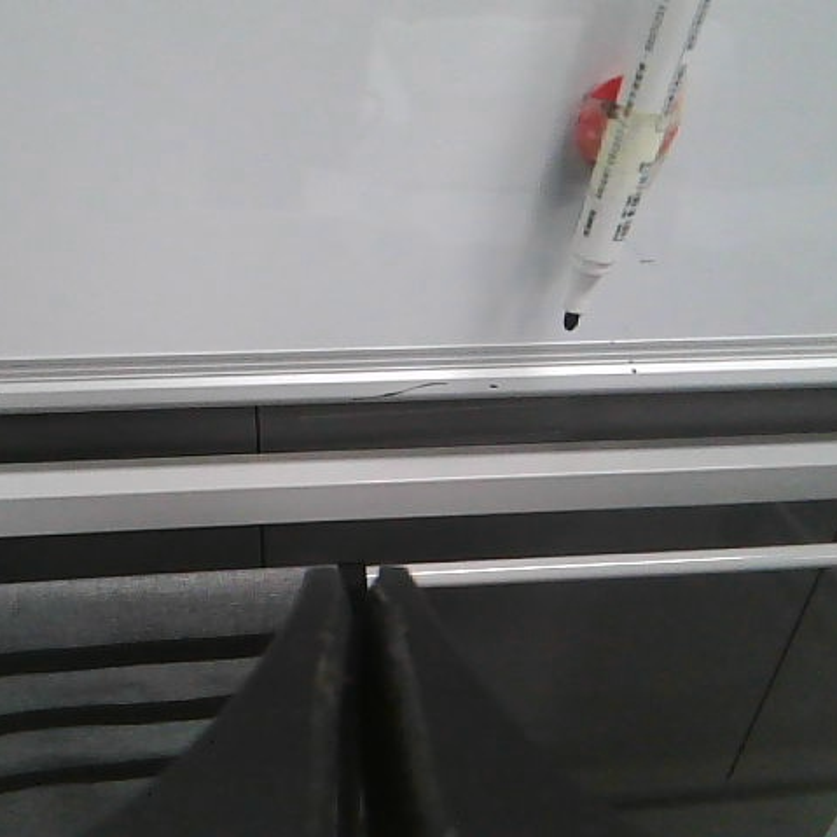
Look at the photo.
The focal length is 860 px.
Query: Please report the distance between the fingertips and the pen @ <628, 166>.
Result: Around 0.167 m.
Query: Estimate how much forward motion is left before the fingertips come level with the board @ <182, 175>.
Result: Around 0.157 m.
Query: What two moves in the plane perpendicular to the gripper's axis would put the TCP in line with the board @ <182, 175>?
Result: 0.048 m to the left; 0.041 m up.
